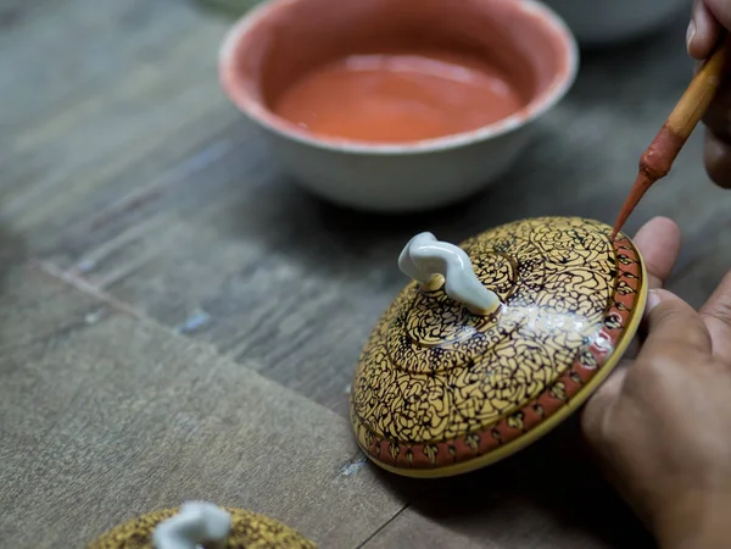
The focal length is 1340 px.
How wide does the hand have to open to take the paintbrush? Answer: Somewhere near 0.009 metres.
Which is physically bigger? the small ceramic lidded jar at (495,342) or the white ceramic knob at (450,269) Answer: It'd be the small ceramic lidded jar.
how long the orange paint in bowl is? Answer: 0.114 metres end to end.
What's the z-distance of the white ceramic knob at (450,269) from the camera? Answer: The camera is 0.410 metres from the white ceramic knob at (450,269).
